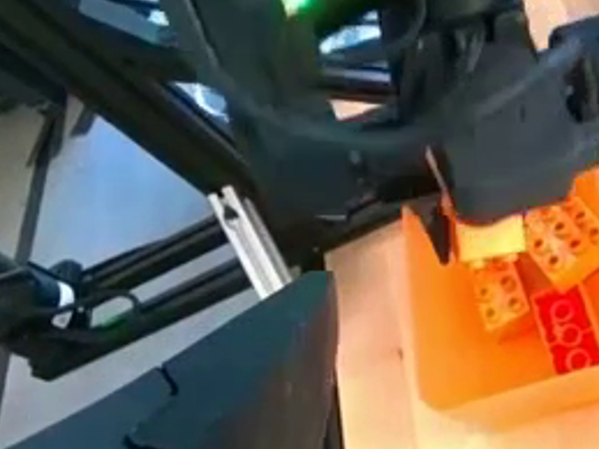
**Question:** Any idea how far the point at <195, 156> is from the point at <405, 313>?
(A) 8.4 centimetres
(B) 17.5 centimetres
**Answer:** B

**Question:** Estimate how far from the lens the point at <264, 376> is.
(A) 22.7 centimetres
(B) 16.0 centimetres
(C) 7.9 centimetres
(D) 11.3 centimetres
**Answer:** C

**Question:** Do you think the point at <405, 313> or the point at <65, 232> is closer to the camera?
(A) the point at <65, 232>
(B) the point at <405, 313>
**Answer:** B

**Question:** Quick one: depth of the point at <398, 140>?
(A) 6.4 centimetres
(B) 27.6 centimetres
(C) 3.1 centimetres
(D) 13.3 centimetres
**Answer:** B

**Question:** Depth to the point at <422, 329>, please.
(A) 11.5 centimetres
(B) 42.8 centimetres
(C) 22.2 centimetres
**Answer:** B

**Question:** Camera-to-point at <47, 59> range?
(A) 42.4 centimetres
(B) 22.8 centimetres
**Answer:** A

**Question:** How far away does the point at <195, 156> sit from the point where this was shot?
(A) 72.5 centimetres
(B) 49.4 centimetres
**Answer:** B

